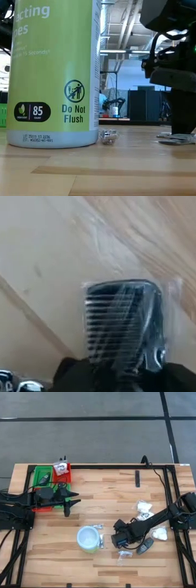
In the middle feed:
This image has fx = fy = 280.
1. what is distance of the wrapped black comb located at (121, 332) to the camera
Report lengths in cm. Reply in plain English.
In this image, the depth of the wrapped black comb located at (121, 332) is roughly 9.1cm.
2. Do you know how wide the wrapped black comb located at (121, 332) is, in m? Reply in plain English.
Measured across, the wrapped black comb located at (121, 332) comes to 0.026m.
